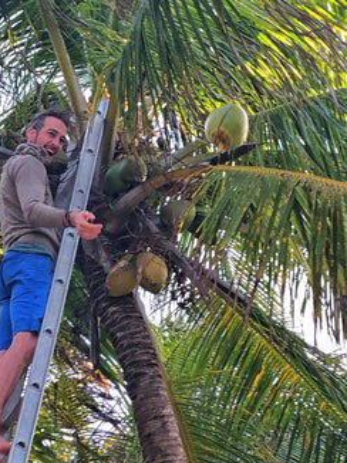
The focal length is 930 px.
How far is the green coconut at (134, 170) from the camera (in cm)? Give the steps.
Edges: (130, 155), (130, 182)
Actual span ~ 12.1 cm
Apparent span = 182 - 155 = 27 px
Depth = focal length * actual span / apparent span = 930 * 12.1 / 27 = 416.8 cm
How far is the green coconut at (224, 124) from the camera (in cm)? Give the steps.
Edges: (226, 104), (226, 151)
Actual span ~ 18.5 cm
Apparent span = 151 - 104 = 47 px
Depth = focal length * actual span / apparent span = 930 * 18.5 / 47 = 366.1 cm
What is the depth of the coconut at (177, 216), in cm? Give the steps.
Edges: (159, 214), (196, 214)
Actual span ~ 16.0 cm
Apparent span = 196 - 159 = 37 px
Depth = focal length * actual span / apparent span = 930 * 16.0 / 37 = 402.2 cm
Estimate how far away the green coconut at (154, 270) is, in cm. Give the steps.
Edges: (152, 253), (152, 293)
Actual span ~ 16.6 cm
Apparent span = 293 - 253 = 40 px
Depth = focal length * actual span / apparent span = 930 * 16.6 / 40 = 386.0 cm
